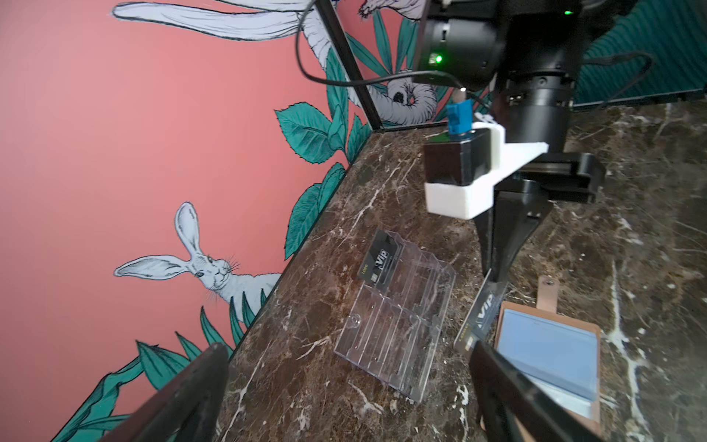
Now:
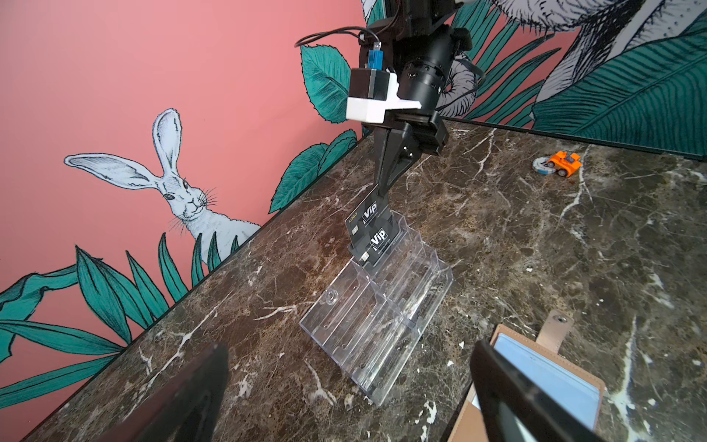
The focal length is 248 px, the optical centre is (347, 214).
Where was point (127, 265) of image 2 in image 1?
[179, 343]
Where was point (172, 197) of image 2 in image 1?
[202, 273]
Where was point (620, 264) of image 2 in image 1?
[592, 218]
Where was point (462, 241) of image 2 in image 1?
[456, 236]
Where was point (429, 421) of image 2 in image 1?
[464, 403]
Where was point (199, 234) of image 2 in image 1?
[231, 298]
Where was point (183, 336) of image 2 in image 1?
[240, 392]
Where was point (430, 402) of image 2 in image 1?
[461, 386]
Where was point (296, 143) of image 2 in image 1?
[292, 191]
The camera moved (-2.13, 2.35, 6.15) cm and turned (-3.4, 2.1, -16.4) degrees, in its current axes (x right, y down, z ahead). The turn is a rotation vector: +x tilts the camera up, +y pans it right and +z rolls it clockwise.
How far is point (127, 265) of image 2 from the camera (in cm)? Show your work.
In image 1: (179, 343)
Lens distortion: small, but non-square pixels can throw off triangulation
Depth ≈ 45.4 cm
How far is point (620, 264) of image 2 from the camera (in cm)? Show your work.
In image 1: (592, 218)
Lens distortion: small
With the camera's turn undone = (592, 218) rotated by (3.4, -2.1, 16.4) degrees = (565, 269)
Disparity in x = 565 - 620 = -55 px
Pixels from centre = 565 - 347 = 218 px
Depth = (focal length · move right - pixels from centre · move ahead) / disparity = (248 · (-2.13) - 218 · 6.15) / (-55) = (-528.24 - 1340.7) / (-55) = -1868.94 / (-55) = 34.0 cm
